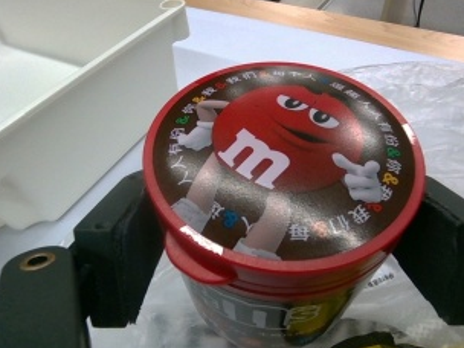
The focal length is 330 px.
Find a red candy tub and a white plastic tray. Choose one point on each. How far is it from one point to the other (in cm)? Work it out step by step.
Red candy tub: at (284, 167), depth: about 7.8 cm
White plastic tray: at (55, 70), depth: about 34.7 cm
Gap in the image plane: about 24.4 cm
Depth gap = 34.7 - 7.8 = 26.9 cm
Total distance = sqrt(gap in the image plane^2 + depth gap^2) = sqrt(24.4^2 + 26.9^2) = 36.3 cm
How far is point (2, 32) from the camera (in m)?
0.38
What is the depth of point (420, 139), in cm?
24.4
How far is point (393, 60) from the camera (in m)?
0.32
